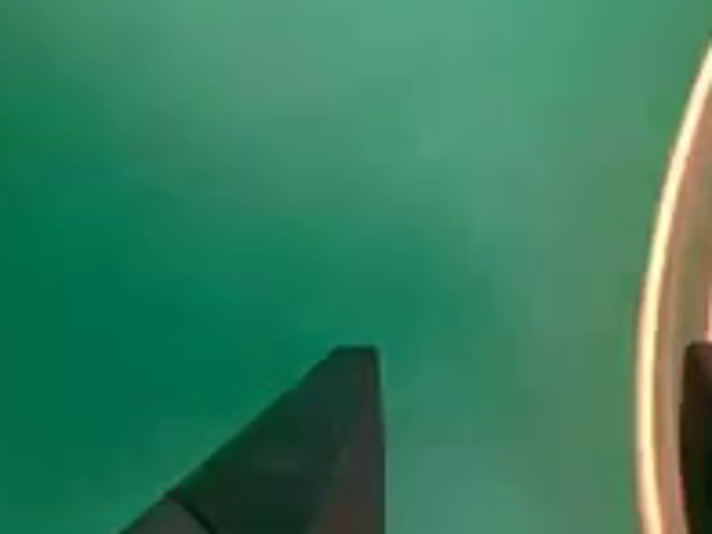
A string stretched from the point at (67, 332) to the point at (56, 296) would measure 0.4 centimetres.
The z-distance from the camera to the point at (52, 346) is 11.0 centimetres.
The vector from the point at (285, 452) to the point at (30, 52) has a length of 4.6 centimetres.
